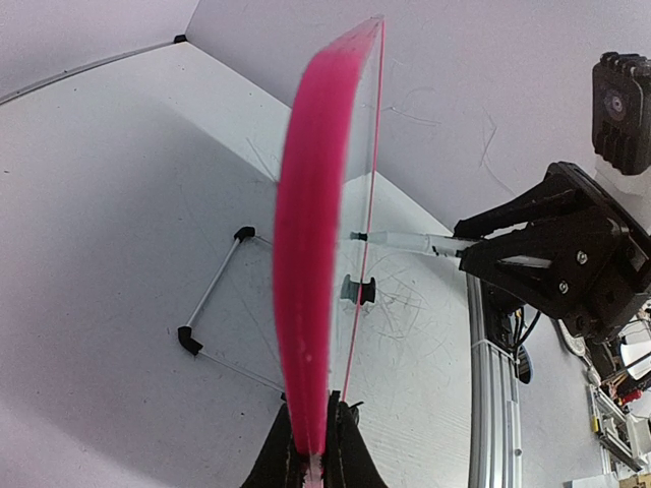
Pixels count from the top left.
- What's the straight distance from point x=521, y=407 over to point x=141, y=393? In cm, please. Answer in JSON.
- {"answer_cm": 53.6}
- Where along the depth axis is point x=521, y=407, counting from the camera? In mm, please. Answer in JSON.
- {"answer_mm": 444}
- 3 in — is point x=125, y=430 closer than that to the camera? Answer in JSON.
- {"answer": false}
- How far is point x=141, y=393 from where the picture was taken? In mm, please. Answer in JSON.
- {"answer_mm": 220}
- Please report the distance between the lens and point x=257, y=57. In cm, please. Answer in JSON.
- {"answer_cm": 61.7}
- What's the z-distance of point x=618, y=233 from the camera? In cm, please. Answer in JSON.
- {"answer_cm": 12.8}
